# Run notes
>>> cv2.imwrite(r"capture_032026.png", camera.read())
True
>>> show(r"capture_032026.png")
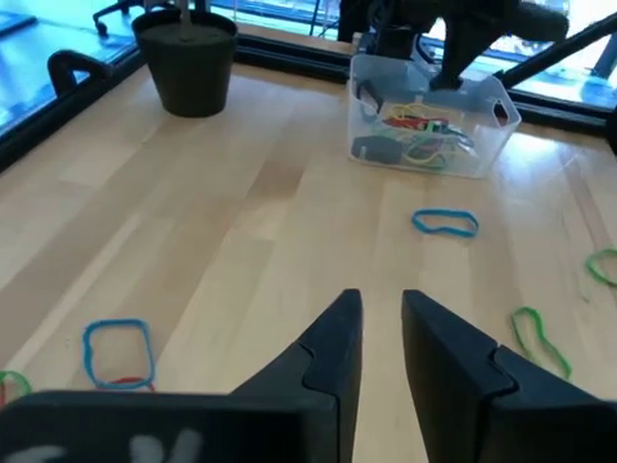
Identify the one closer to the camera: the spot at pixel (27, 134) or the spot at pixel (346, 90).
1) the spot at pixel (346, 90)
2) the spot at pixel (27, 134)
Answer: 2) the spot at pixel (27, 134)
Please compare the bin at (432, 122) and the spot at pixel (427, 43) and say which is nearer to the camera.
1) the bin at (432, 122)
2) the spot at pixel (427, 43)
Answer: 1) the bin at (432, 122)
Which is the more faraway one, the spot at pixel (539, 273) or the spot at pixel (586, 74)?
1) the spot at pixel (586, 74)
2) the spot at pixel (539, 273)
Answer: 1) the spot at pixel (586, 74)
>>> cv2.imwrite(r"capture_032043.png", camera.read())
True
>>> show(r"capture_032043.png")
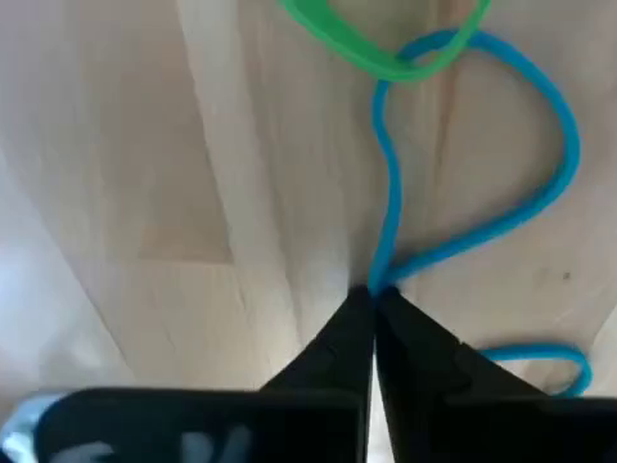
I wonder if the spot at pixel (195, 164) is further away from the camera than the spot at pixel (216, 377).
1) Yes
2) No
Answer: 2) No
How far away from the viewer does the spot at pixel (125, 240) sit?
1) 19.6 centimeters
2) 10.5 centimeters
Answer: 2) 10.5 centimeters
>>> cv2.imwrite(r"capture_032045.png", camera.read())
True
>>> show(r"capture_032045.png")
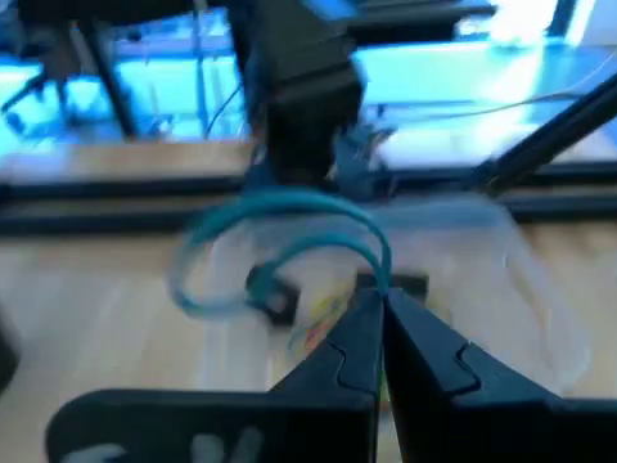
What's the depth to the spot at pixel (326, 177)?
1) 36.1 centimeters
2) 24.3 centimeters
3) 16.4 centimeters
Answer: 1) 36.1 centimeters
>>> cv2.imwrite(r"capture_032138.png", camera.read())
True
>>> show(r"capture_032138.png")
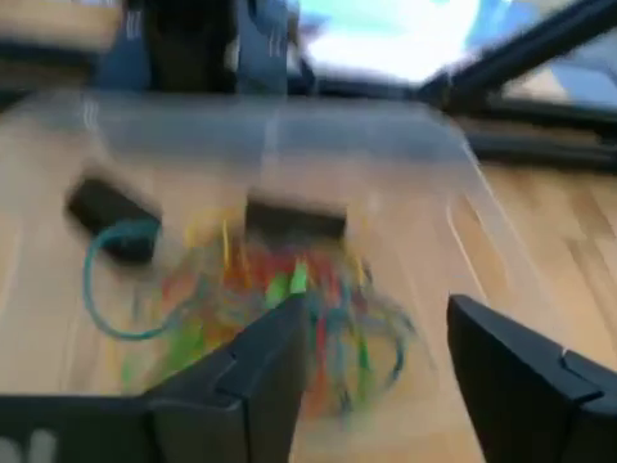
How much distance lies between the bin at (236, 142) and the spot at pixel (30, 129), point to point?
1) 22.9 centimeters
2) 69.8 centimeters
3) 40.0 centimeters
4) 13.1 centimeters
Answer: 4) 13.1 centimeters
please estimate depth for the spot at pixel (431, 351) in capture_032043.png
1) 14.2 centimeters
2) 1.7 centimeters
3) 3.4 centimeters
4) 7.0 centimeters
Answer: 4) 7.0 centimeters
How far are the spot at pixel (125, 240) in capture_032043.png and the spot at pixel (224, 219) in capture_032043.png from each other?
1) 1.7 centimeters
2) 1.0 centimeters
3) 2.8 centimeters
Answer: 3) 2.8 centimeters
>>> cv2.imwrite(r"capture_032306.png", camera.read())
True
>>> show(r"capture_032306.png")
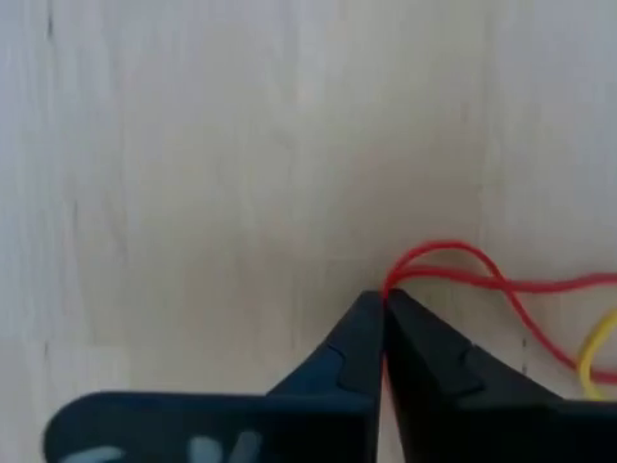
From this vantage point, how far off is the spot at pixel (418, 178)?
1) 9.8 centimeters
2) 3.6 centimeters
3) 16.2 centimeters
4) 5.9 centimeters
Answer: 1) 9.8 centimeters
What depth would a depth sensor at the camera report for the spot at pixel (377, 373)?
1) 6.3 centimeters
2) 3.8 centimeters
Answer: 1) 6.3 centimeters
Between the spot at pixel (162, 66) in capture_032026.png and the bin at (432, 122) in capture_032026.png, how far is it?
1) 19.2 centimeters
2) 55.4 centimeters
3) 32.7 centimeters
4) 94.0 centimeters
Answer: 3) 32.7 centimeters
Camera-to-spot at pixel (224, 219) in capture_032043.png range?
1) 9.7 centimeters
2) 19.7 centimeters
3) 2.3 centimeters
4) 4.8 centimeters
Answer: 1) 9.7 centimeters
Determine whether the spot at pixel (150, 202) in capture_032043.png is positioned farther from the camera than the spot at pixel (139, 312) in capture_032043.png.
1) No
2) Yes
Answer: 1) No
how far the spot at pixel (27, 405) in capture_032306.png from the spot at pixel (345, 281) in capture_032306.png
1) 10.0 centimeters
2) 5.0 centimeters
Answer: 1) 10.0 centimeters
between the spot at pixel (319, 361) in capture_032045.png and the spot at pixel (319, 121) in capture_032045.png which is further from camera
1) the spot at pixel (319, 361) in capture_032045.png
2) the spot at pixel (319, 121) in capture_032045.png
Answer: 2) the spot at pixel (319, 121) in capture_032045.png
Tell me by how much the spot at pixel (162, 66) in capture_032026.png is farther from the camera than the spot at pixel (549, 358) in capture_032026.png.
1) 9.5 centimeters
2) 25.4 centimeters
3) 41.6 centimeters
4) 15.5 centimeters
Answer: 4) 15.5 centimeters
